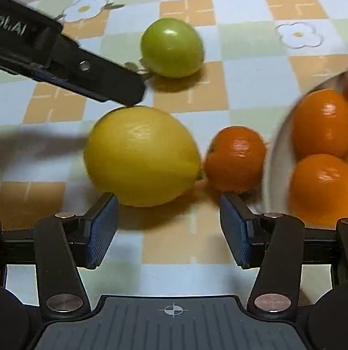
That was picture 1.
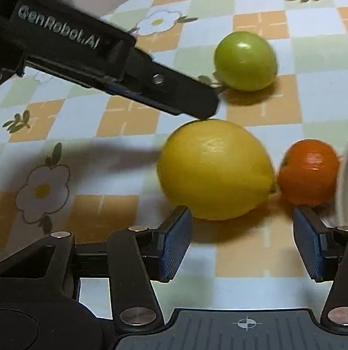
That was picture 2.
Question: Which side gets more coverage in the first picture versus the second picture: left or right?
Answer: Right

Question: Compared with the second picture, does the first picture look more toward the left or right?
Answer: Right

